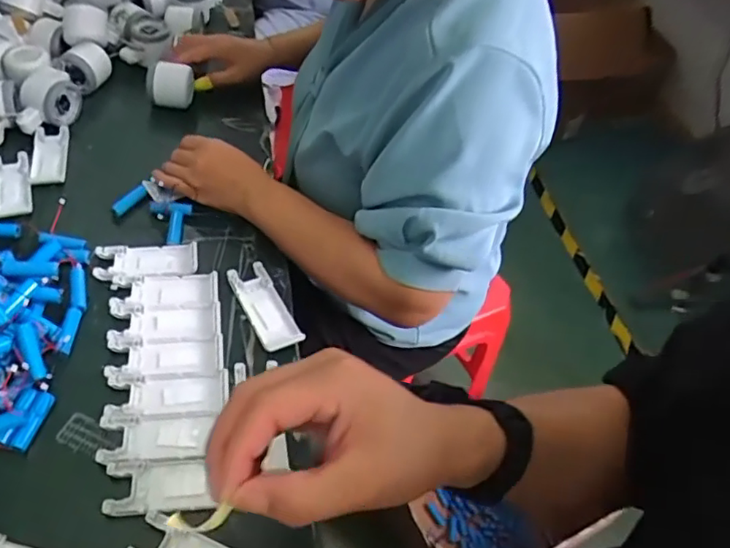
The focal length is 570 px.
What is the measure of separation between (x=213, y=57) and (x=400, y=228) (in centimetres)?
42.5

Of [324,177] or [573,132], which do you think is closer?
[324,177]

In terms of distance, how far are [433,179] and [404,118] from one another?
65 millimetres

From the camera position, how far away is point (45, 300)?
51.1 centimetres

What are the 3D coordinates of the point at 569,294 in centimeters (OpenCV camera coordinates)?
(61.9, 6.2, 185.1)

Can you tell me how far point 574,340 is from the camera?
1.730 meters

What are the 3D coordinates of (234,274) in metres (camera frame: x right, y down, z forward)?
(-0.138, 0.000, 0.585)

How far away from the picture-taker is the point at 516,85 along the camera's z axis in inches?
19.27

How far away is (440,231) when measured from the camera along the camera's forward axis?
51.4 cm

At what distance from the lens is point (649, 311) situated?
5.983 feet

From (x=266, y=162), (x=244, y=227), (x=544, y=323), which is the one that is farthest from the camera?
(x=544, y=323)

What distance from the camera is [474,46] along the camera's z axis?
0.465 meters

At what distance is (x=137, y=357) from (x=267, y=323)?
0.127m

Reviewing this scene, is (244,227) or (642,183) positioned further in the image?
(642,183)

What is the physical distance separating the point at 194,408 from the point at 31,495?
0.467 ft

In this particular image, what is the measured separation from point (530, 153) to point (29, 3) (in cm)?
76.9

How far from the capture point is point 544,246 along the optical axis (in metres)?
2.000

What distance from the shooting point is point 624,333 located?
173.5 centimetres

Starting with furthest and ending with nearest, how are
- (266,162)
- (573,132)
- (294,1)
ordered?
(573,132), (294,1), (266,162)

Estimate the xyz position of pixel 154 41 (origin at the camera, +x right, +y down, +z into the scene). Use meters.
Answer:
(-0.316, -0.350, 0.813)

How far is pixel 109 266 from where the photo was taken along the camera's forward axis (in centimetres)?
56.9

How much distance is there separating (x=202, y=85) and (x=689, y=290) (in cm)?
156.2
